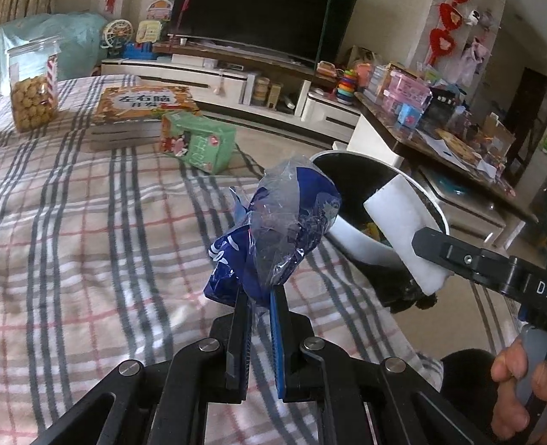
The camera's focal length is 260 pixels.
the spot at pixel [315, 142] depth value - 1663 millimeters
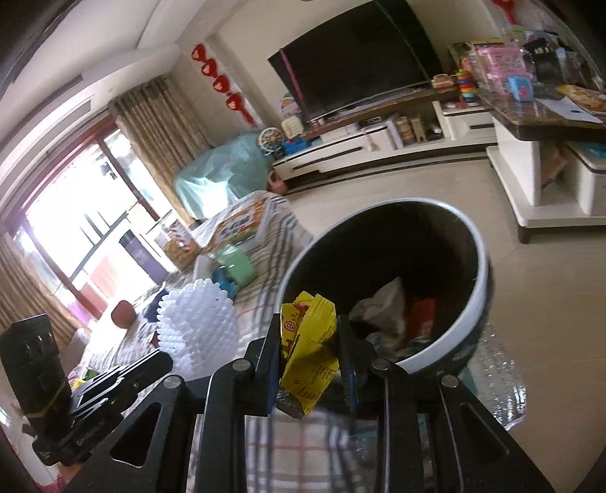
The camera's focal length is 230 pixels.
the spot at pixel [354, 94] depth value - 1346 millimeters
